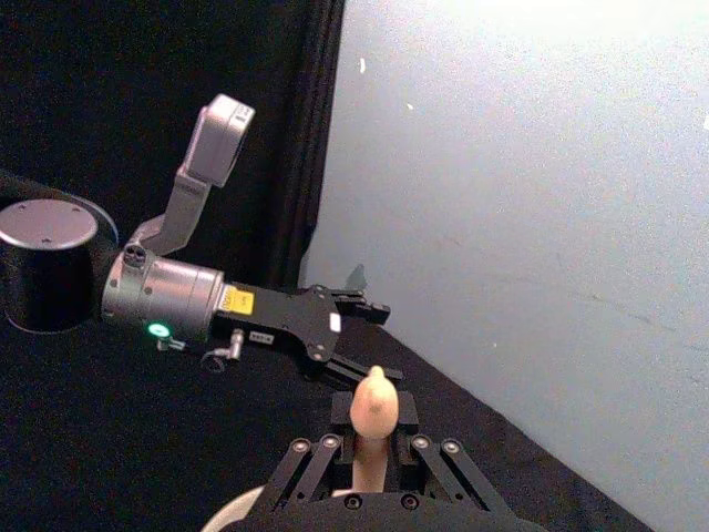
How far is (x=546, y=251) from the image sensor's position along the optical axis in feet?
1.643

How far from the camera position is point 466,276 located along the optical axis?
0.598m

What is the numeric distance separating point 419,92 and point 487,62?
137 mm

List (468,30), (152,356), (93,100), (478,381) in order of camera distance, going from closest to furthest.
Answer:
(152,356)
(478,381)
(468,30)
(93,100)

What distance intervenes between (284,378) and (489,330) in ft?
0.873

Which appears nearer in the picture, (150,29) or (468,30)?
(468,30)

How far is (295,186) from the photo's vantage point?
0.928 m

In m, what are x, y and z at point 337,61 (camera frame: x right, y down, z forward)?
(-0.032, -0.432, 0.916)

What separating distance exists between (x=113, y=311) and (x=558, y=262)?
44.0 centimetres

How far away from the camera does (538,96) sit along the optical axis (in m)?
0.516

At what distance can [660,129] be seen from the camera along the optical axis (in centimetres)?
40.7

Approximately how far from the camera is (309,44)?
0.889 m

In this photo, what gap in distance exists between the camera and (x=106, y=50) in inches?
28.98

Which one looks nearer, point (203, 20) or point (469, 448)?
point (469, 448)

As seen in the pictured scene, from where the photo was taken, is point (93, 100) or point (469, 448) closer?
point (469, 448)

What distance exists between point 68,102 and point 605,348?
87.2 cm

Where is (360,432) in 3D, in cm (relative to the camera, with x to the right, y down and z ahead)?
(0.3, 5.3, 14.0)

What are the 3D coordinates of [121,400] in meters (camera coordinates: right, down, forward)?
(-0.221, 0.129, 0.414)

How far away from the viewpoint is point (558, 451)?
47.5cm

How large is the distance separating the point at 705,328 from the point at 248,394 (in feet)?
1.427

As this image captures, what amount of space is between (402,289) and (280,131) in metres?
0.449

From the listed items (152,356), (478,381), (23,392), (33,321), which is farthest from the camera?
(478,381)

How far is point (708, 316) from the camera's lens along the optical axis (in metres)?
0.371
